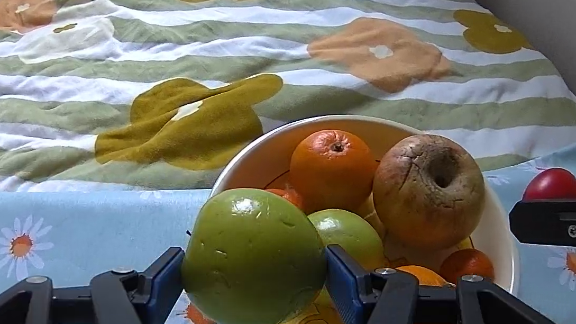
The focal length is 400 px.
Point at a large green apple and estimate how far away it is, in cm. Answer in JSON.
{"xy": [256, 258], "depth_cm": 12.1}
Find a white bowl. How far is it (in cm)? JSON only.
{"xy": [501, 224], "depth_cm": 22.3}
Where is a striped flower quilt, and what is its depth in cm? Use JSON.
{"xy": [209, 53], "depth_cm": 73.9}
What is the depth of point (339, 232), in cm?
19.7
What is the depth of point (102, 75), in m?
0.71
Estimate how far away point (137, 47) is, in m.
0.77
